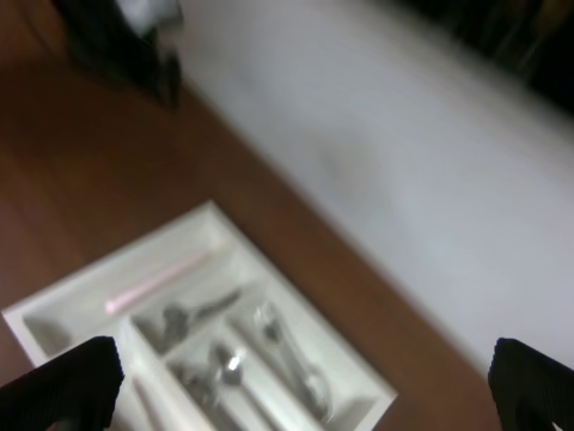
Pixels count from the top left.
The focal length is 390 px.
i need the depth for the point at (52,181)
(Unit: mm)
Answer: 722 millimeters.
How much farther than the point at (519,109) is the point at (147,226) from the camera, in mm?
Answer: 203 millimeters.
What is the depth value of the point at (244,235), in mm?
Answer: 758 millimeters.
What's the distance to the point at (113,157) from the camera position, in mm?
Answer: 795 millimeters.
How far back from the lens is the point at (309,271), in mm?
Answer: 744 millimeters.
